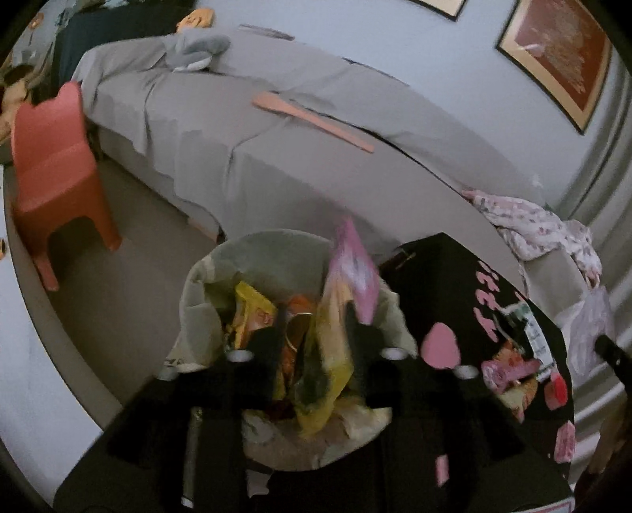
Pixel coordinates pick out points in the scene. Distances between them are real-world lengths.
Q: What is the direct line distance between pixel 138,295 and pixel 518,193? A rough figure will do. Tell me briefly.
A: roughly 154 cm
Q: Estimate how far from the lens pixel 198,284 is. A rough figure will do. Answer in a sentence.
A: It's roughly 19 cm from the lens.
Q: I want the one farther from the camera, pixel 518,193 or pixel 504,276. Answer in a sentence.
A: Pixel 518,193, it's more distant.
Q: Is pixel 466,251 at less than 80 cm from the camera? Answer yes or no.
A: yes
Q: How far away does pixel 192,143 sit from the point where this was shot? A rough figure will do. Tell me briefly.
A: Somewhere near 56 cm.
